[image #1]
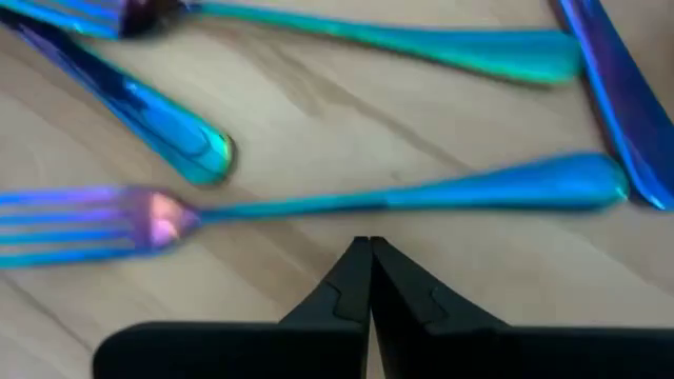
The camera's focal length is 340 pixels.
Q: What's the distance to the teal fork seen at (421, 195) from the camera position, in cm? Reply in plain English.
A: The camera is 9.6cm from the teal fork seen at (421, 195).
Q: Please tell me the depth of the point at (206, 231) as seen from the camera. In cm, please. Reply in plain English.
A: About 10.2cm.
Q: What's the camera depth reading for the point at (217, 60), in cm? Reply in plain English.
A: It's roughly 10.4cm from the lens.
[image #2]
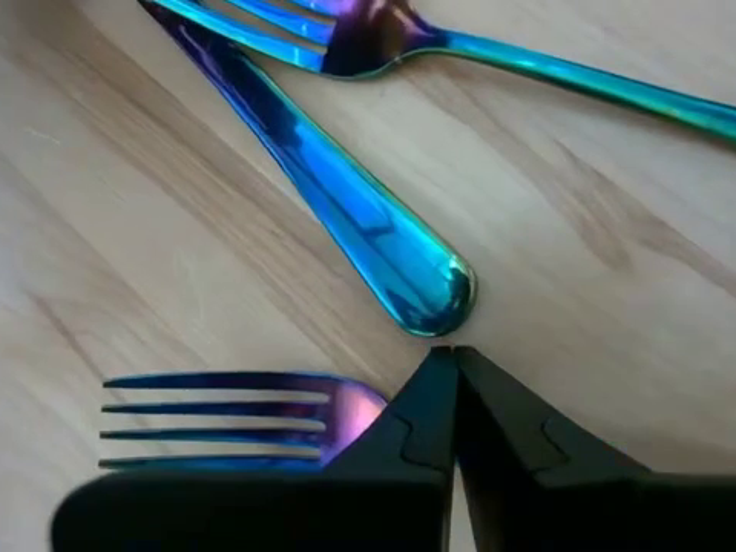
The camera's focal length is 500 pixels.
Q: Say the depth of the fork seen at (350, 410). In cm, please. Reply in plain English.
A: Roughly 10.1cm.
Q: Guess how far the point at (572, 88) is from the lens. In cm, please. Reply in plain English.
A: 8.5cm or so.
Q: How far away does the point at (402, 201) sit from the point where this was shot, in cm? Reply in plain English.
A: Looks like 9.7cm.
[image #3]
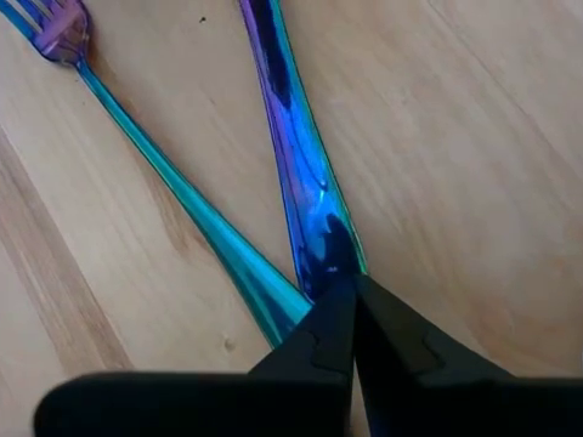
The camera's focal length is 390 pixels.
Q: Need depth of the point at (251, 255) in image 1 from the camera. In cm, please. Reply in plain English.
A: I'd say 10.1cm.
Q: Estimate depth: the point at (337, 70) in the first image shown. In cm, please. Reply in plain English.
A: About 10.2cm from the camera.
